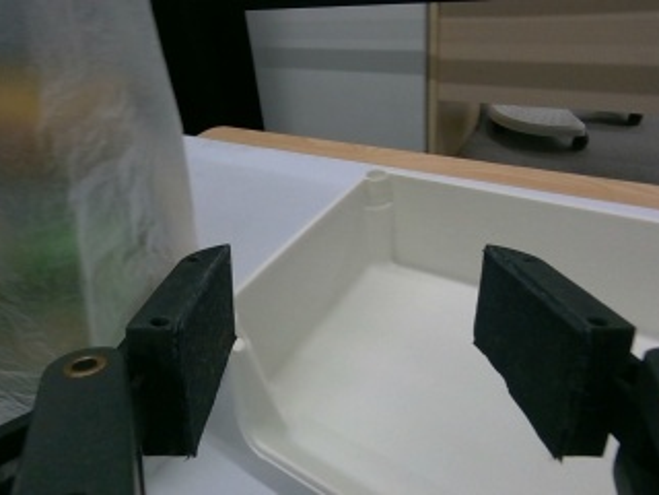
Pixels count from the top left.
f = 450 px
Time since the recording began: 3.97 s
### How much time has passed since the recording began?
3.97 s

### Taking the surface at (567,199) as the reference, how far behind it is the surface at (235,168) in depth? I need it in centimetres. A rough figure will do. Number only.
13

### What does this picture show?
A robot gripper's two dark fingers are open above a table, with a pale tray in front of them and a cloudy plastic bag or cover on the left.

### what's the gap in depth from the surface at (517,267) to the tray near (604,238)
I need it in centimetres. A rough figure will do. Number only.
19

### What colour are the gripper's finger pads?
The finger pads are black.

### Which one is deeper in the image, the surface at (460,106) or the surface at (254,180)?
surface at (460,106)

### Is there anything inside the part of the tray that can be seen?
No, the part of the tray in view looks empty.

